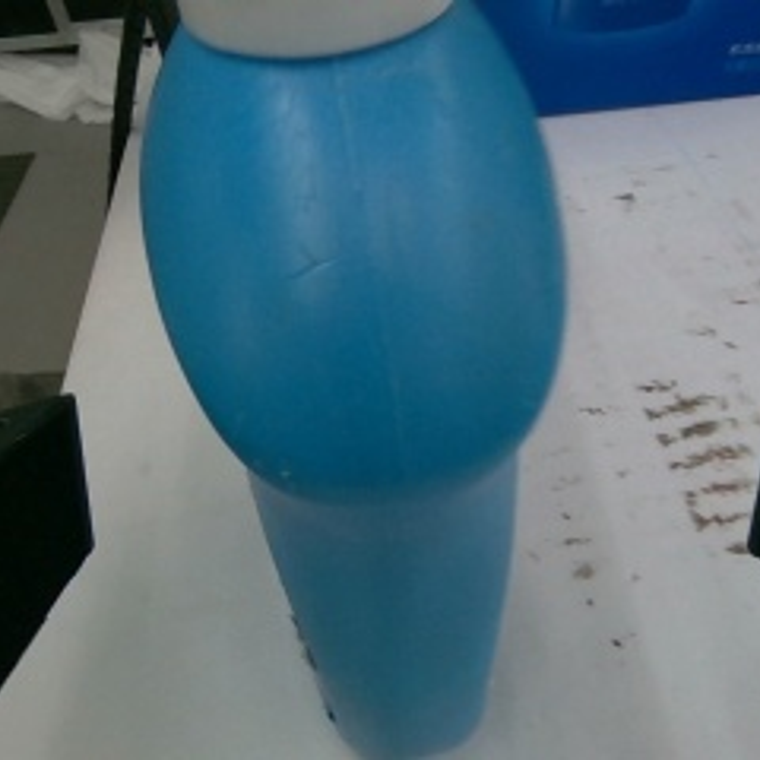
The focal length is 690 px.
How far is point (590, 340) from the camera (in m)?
0.271
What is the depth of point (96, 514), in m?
0.241
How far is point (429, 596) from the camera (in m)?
0.105
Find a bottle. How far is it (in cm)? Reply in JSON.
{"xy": [353, 223], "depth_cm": 6.9}
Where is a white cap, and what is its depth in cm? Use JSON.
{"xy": [277, 39], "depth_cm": 7.0}
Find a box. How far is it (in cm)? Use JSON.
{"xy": [609, 55], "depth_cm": 34.9}
